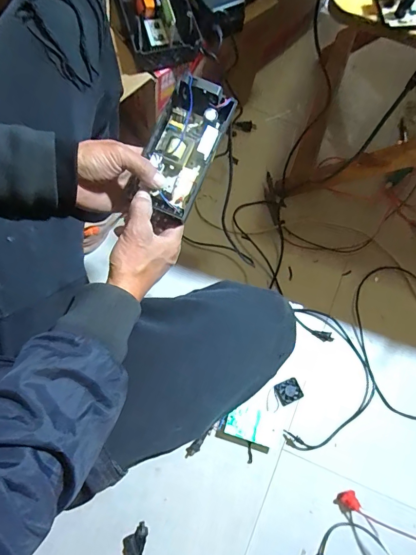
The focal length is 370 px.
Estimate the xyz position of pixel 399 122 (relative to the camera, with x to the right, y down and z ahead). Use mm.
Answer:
(528, -428, 1089)

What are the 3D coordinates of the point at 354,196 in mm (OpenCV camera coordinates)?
(376, -206, 996)

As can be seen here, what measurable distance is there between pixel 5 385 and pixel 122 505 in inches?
22.43

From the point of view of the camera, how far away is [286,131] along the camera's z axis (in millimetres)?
1042

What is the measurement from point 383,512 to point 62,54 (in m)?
1.01

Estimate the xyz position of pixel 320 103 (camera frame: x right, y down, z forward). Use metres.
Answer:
(0.301, -0.470, 1.054)

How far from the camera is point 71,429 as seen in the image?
1.044 ft

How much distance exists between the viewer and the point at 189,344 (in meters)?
0.45

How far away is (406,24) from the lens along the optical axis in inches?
17.36

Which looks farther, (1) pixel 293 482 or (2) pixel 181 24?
(1) pixel 293 482

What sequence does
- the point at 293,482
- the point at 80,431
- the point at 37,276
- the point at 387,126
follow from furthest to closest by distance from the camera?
the point at 387,126, the point at 293,482, the point at 37,276, the point at 80,431

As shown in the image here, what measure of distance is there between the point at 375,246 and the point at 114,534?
2.894ft

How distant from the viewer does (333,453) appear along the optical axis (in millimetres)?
830

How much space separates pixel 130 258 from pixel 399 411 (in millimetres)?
765

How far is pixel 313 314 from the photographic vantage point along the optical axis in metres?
0.91

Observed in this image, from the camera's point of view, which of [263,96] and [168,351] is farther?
[263,96]

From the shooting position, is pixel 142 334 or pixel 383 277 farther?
pixel 383 277

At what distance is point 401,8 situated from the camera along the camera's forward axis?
429 millimetres

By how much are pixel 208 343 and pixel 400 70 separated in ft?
3.13

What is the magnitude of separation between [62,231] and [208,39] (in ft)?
1.56

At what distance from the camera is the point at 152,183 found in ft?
1.45

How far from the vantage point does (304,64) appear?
3.665 feet

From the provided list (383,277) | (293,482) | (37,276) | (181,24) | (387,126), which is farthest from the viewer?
(387,126)
